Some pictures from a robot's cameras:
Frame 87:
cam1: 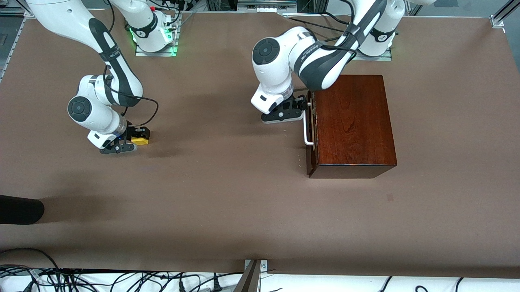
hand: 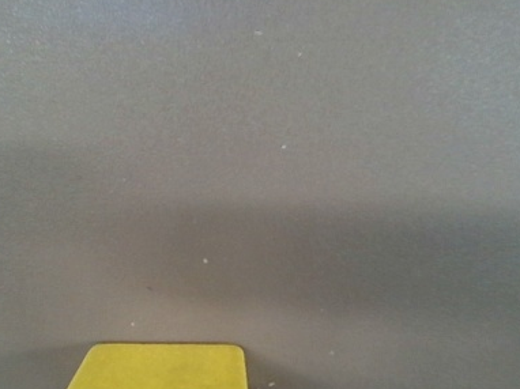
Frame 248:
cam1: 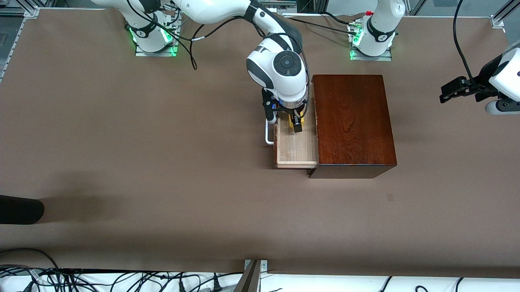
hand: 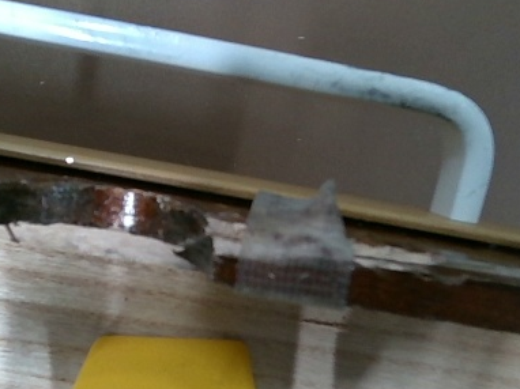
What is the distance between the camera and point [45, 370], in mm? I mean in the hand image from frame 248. 164
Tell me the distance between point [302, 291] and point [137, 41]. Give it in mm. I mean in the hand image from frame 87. 89
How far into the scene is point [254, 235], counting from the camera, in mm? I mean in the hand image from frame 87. 160
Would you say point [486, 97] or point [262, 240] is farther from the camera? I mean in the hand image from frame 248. point [486, 97]
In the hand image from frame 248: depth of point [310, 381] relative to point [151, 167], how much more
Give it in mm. 50
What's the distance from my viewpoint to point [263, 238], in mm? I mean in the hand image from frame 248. 96
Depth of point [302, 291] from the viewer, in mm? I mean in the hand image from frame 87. 164
